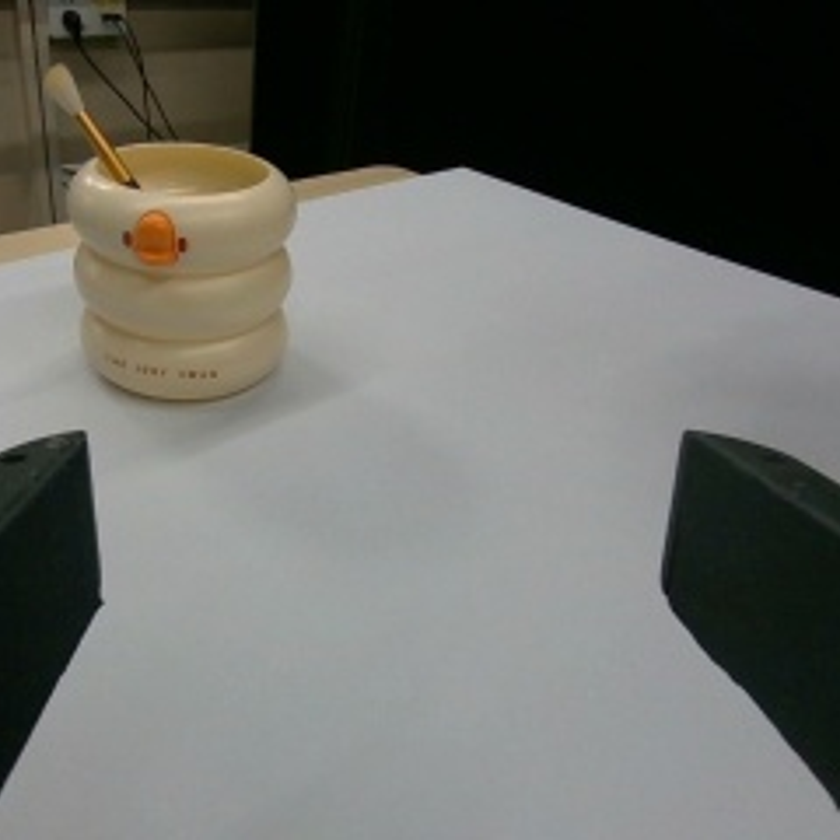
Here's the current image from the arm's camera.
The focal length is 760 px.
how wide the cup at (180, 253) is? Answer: Approximately 9.7 cm
